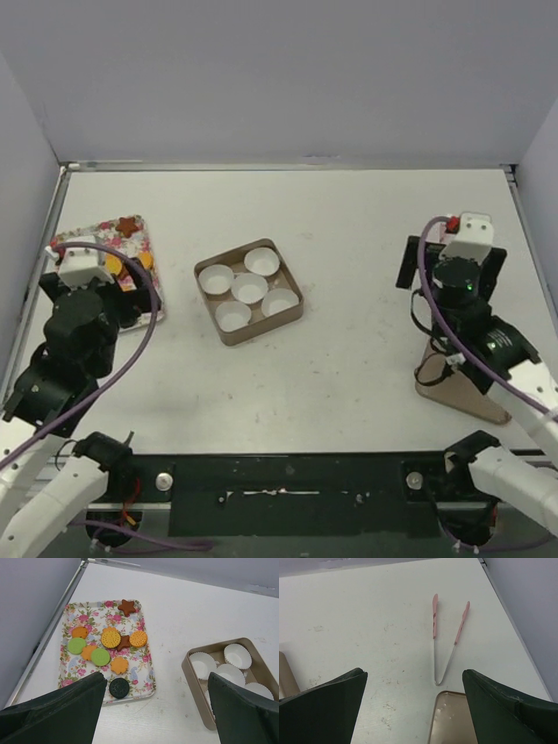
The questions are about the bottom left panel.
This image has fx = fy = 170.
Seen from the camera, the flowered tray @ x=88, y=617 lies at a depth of 0.481 meters.
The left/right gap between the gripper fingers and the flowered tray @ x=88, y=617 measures 0.201 meters left.
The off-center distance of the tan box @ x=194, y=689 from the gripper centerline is 0.081 meters right.
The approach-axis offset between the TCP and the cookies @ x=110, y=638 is 0.224 meters.
